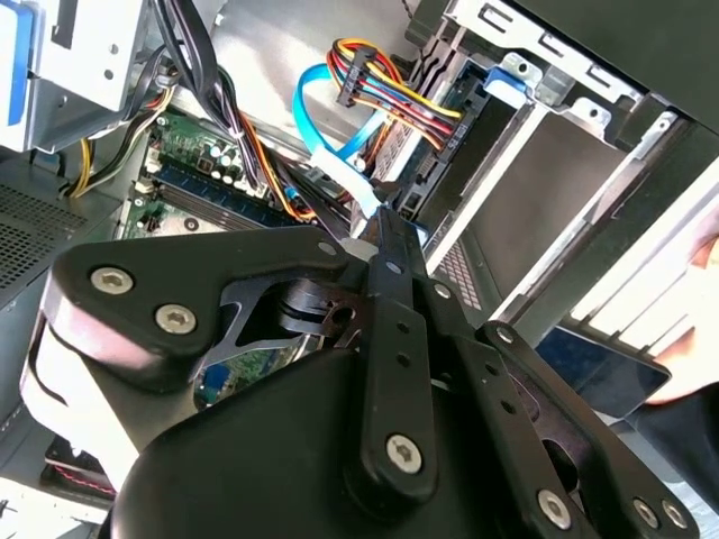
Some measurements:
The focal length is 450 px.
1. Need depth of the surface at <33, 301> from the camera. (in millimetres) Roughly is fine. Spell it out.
Two hundred eighty millimetres
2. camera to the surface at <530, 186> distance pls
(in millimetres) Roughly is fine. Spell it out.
Two hundred eighty-six millimetres
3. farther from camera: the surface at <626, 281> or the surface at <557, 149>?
The surface at <626, 281>
